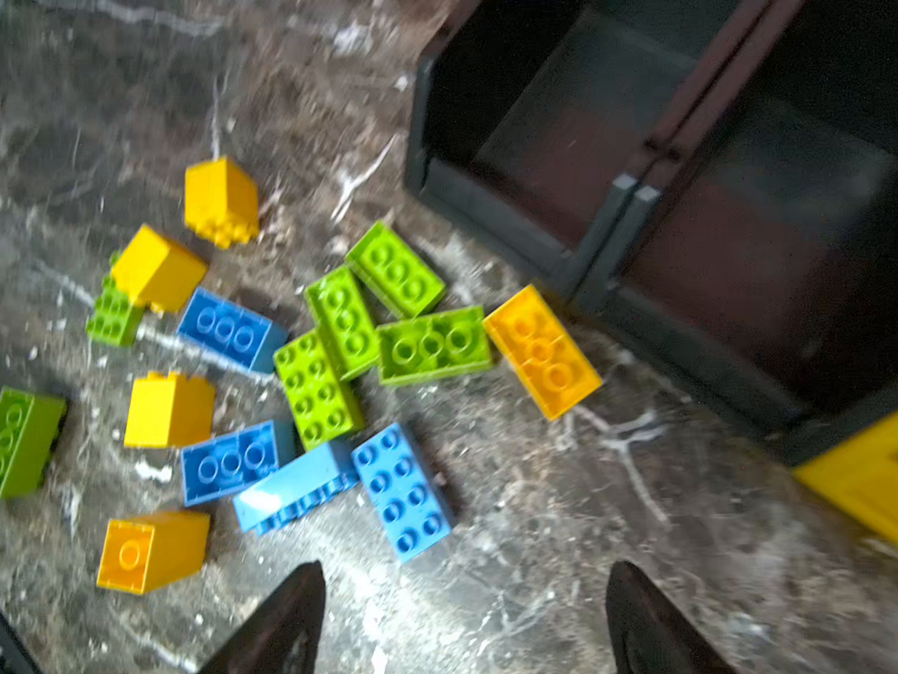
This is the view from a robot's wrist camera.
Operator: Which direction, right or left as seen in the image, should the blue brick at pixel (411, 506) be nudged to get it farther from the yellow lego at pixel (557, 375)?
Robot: Left.
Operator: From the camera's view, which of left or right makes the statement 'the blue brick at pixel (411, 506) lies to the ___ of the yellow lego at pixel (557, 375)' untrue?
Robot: Right.
